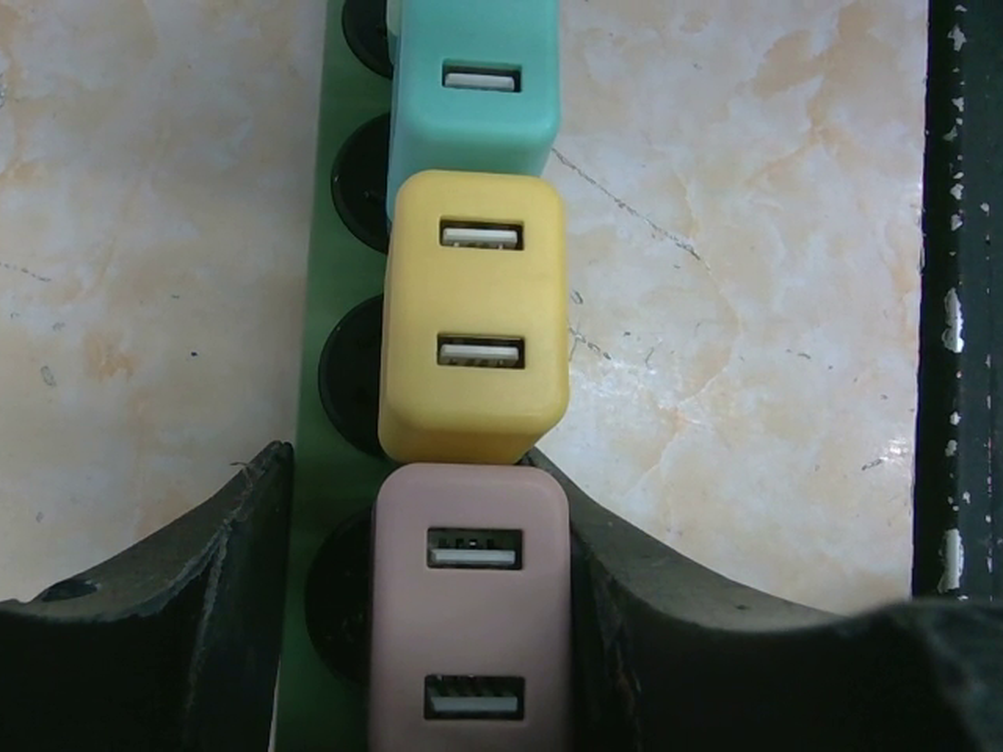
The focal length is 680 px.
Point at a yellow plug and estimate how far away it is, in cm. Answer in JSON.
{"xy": [472, 321], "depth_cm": 9.3}
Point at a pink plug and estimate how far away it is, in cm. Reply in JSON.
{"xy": [472, 613], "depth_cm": 8.7}
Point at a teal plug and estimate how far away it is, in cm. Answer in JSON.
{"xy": [472, 86], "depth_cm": 10.4}
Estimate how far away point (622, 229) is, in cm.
18.6
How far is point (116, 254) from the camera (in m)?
0.178
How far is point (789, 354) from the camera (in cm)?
17.8
